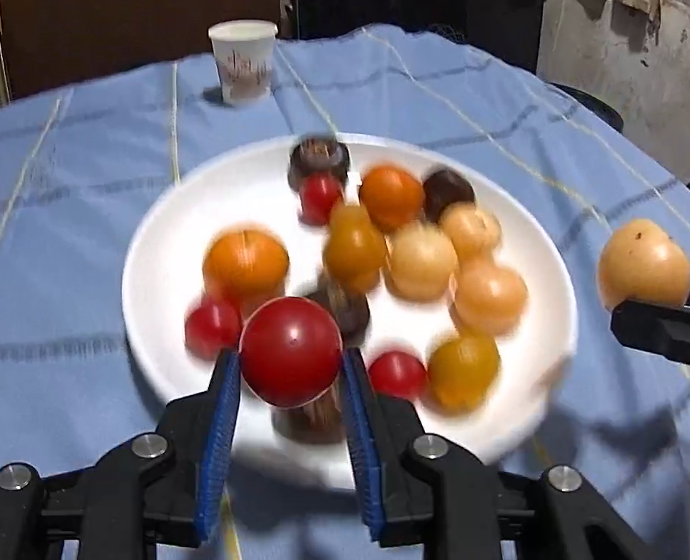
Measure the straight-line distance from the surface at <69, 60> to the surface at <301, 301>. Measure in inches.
About 50.3 inches

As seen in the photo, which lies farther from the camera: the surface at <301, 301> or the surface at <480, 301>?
The surface at <480, 301>

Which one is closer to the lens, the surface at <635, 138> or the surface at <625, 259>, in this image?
The surface at <625, 259>

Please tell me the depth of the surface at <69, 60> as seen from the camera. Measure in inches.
About 37.9 inches

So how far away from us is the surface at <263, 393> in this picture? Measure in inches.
About 4.5 inches

